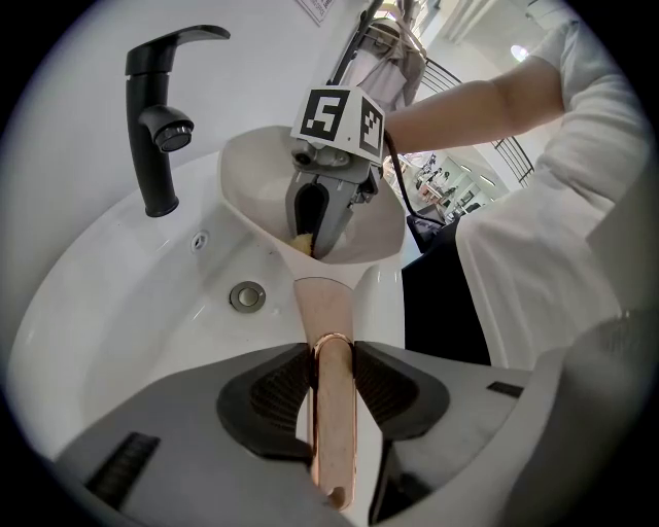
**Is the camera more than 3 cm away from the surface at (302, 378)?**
Yep.

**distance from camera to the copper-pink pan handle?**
About 11.3 cm.

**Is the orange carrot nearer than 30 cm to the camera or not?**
No orange carrot in view, so I can't say.

